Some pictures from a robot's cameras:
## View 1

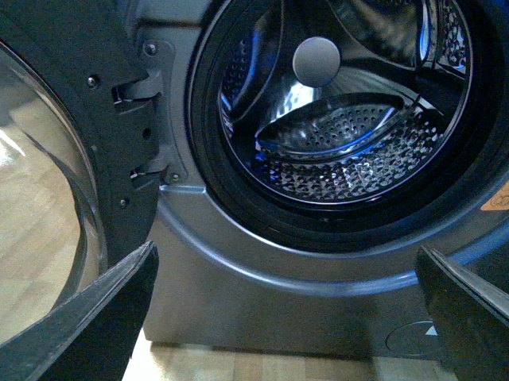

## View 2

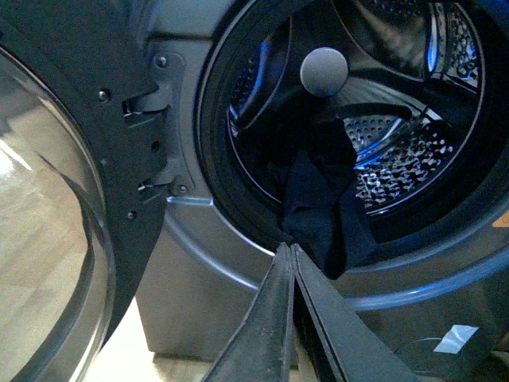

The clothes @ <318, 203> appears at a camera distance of 51.3 centimeters.
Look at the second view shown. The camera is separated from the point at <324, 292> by 7.4 centimeters.
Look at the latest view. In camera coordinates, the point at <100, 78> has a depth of 24.4 centimeters.
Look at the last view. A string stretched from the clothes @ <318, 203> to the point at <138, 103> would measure 31.7 centimeters.
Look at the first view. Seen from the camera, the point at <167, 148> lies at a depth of 36.8 centimeters.
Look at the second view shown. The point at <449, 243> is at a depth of 43.0 centimeters.
